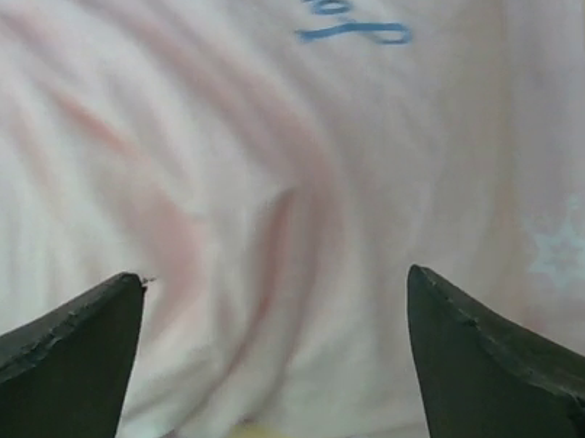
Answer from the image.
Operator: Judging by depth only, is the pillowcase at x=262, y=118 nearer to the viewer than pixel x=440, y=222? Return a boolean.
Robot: true
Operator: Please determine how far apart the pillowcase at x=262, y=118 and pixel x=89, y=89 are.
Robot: ~0.072 metres
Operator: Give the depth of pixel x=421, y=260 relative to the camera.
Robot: ~0.266 metres
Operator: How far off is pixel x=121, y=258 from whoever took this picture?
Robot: ~0.229 metres
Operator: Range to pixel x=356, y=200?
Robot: ~0.246 metres
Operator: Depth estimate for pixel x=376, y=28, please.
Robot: ~0.264 metres
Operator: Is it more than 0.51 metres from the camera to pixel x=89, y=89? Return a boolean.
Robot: false
